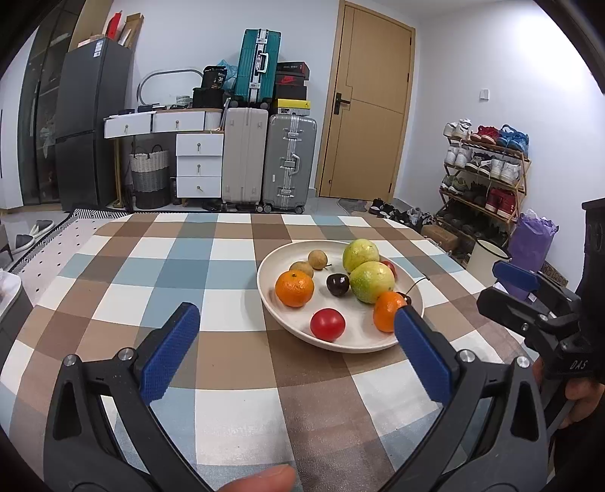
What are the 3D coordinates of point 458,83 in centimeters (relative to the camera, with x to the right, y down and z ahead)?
(166.5, -157.4, 153.3)

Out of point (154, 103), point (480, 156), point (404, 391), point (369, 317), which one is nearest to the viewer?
point (404, 391)

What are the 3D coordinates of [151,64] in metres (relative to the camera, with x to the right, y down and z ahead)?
(-1.486, -1.769, 1.534)

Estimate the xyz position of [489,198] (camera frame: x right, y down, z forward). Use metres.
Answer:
(1.444, -0.290, 1.275)

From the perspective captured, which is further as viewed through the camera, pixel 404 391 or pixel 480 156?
pixel 480 156

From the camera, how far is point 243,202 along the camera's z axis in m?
1.947

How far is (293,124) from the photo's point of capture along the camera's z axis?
65.58 inches

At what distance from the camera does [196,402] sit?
151 millimetres

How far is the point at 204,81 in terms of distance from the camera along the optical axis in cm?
146.8

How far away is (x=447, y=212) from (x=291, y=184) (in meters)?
1.435

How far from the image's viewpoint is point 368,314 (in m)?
0.279

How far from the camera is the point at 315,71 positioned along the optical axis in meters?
1.988

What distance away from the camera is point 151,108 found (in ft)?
5.027

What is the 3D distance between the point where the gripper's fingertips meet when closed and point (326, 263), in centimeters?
23.2

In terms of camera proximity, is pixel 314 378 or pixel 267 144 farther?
pixel 267 144

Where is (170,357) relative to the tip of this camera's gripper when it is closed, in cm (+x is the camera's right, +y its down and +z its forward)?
(-4.7, 1.1, -6.1)

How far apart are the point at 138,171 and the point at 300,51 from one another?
1.964m

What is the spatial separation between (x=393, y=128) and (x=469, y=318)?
8.973 ft

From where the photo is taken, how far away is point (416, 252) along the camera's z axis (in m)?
0.481

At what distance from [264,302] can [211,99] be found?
186.3cm

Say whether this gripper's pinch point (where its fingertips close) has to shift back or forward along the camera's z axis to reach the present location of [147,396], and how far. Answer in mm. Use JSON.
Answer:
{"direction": "back", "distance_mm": 80}

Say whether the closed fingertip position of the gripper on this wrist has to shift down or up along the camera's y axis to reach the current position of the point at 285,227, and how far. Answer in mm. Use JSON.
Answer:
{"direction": "up", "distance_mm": 56}

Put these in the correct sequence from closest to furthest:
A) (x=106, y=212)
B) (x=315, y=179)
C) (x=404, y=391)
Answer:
1. (x=404, y=391)
2. (x=106, y=212)
3. (x=315, y=179)

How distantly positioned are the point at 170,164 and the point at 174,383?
2.130m

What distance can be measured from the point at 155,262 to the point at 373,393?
35.2cm

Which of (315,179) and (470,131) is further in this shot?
(315,179)

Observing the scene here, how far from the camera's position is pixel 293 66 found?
1598mm
